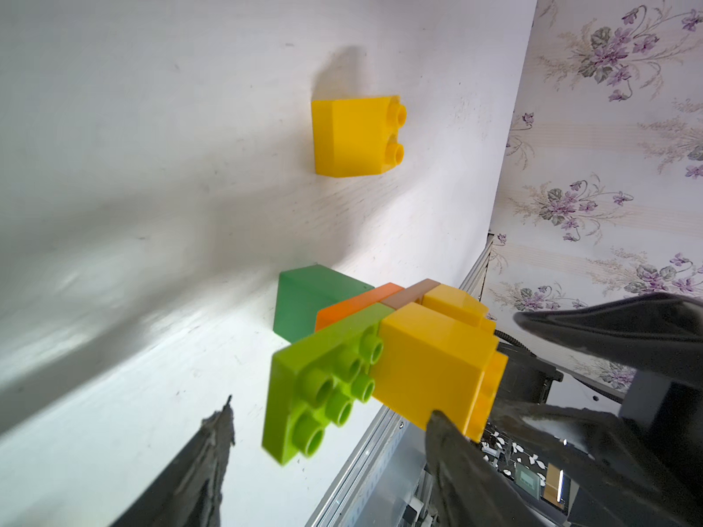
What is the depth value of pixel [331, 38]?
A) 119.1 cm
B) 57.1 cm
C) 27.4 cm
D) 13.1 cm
D
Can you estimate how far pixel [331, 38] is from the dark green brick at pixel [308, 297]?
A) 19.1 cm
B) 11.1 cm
B
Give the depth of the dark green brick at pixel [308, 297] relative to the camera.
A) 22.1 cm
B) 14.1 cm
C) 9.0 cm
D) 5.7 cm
B
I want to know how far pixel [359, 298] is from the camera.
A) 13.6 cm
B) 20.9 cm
A
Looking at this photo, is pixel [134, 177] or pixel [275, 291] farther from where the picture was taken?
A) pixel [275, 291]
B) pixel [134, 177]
A
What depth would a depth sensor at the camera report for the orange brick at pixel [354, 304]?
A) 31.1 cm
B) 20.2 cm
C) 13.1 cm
C
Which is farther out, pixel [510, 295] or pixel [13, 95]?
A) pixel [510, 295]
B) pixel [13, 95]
A
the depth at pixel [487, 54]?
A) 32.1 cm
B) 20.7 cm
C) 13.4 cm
A
